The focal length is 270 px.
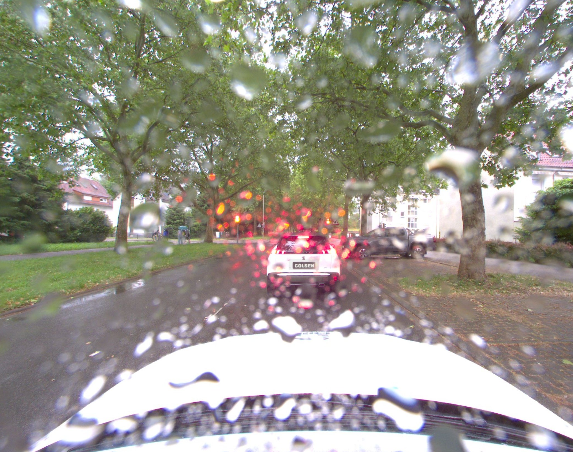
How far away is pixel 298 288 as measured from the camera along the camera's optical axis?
5.96 meters

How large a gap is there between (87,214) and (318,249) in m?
33.1

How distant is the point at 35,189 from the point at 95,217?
582 cm

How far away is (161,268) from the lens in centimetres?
1106

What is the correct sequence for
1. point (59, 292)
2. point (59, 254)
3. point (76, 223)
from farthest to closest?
point (76, 223) > point (59, 254) > point (59, 292)

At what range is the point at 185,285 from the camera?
25.9 feet

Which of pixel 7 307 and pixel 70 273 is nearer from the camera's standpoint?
pixel 7 307

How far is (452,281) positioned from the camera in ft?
22.8

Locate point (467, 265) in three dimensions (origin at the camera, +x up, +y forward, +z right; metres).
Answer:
(-1.07, 6.98, 4.97)

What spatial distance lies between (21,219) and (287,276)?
1203 inches

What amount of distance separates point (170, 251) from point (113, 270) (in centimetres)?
793

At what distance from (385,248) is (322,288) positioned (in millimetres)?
9972

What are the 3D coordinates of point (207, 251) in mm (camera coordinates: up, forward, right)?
(-1687, 18186, -5131)

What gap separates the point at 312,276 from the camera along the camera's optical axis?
602 centimetres

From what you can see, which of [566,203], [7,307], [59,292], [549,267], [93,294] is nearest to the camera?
[7,307]

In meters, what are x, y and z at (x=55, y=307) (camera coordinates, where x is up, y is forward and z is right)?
(-1.87, 6.56, -5.28)

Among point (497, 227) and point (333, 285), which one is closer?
point (333, 285)

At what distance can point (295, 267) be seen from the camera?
603 centimetres

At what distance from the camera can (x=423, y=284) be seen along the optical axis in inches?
271

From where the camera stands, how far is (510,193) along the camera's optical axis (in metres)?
21.0

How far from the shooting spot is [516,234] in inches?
799

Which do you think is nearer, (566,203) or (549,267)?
(549,267)

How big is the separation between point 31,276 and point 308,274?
8.23 meters
